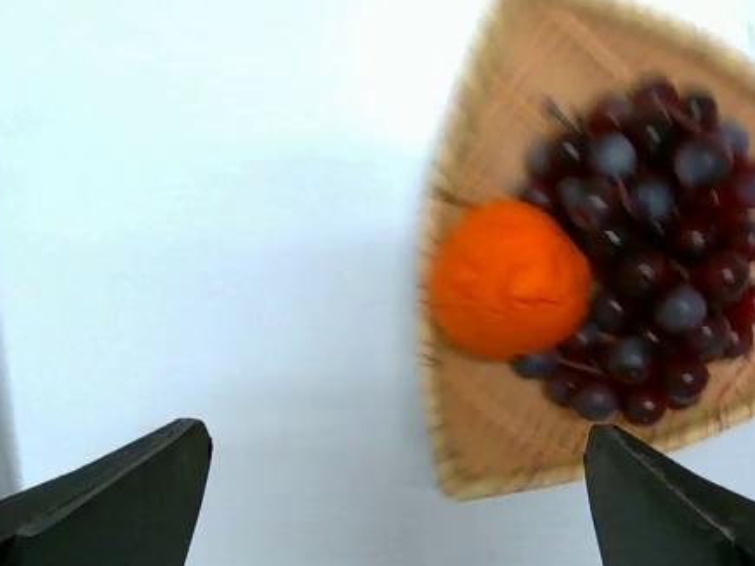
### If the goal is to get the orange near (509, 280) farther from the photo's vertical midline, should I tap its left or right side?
left

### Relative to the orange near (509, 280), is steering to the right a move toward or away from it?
toward

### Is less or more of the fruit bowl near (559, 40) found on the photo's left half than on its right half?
less

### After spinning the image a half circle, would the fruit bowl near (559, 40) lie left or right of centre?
left

